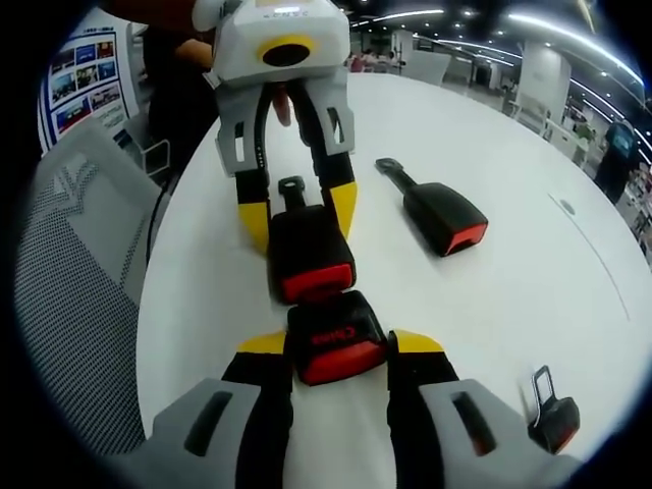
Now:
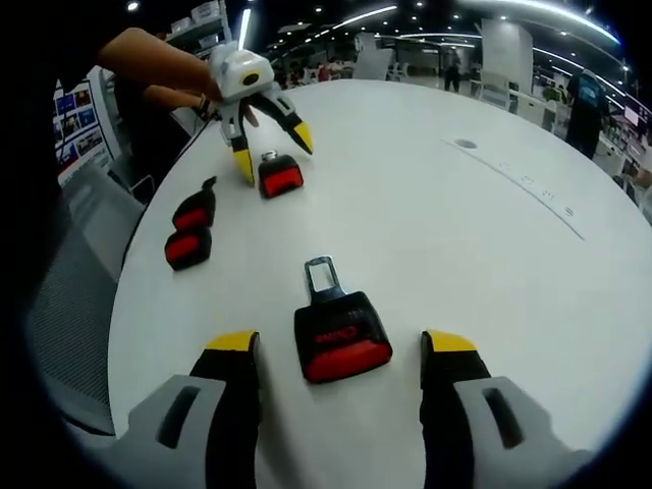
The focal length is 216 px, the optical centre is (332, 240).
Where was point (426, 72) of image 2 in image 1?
[457, 80]
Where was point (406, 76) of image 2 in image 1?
[441, 82]
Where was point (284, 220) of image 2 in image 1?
[476, 295]
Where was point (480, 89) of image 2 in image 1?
[516, 111]
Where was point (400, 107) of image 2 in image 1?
[487, 130]
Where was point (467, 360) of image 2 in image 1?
on the gripper
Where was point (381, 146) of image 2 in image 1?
[507, 187]
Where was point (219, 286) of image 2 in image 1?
hidden
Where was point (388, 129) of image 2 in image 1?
[497, 162]
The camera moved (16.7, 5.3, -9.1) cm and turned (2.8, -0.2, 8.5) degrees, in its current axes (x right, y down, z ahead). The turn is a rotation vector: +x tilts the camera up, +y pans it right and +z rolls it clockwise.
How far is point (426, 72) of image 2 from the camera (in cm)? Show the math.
In image 1: (457, 80)
Lens distortion: too large to triangulate
Estimated depth ≈ 357.2 cm
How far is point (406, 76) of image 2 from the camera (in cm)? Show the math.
In image 1: (441, 82)
Lens distortion: too large to triangulate
Estimated depth ≈ 357.8 cm
